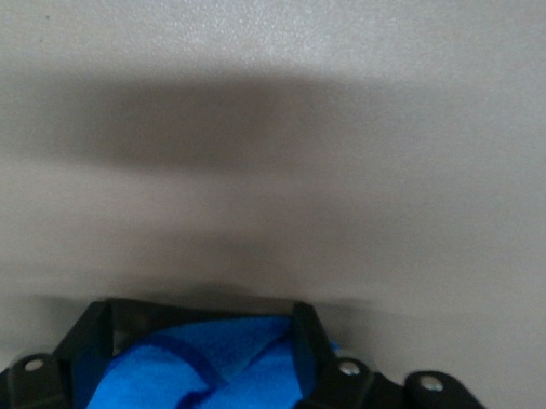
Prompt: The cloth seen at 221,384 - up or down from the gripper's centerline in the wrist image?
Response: I'd say down.

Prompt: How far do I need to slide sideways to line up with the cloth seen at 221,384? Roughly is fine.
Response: From here, 6 millimeters to the right.

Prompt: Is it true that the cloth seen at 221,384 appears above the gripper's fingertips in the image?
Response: No.

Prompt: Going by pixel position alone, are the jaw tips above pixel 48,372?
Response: Yes.

